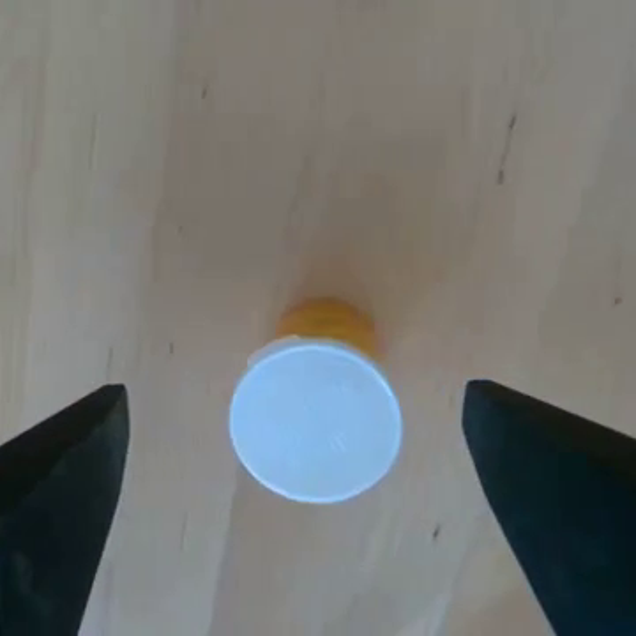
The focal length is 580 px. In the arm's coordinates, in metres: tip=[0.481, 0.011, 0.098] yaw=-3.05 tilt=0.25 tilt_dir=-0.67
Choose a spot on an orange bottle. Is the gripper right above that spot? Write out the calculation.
Orange bottle: pixel (317, 410)
Where the gripper would land: (311, 360)
Error right in the picture ≈ 0.002 m
Error up in the picture ≈ -0.013 m
Picture right, in the arm's axes = (cos(yaw), sin(yaw)) = (cos(-3.05), sin(-3.05)) = (-0.996, -0.091)
Picture up, in the arm's axes = (-sin(yaw), cos(yaw)) = (0.091, -0.996)
Move = error right × picture right + error up × picture up = 0.002 × (-0.996, -0.091) + (-0.013) × (0.091, -0.996) = (-0.003, 0.013) m
Target = tip + move = (0.481, 0.011) + (-0.003, 0.013) = (0.478, 0.024) m
Distance to move = √((-0.003)² + 0.013²) = 0.013 m
Lined up (within 0.02 m)? 0.013 < 0.02, so yes
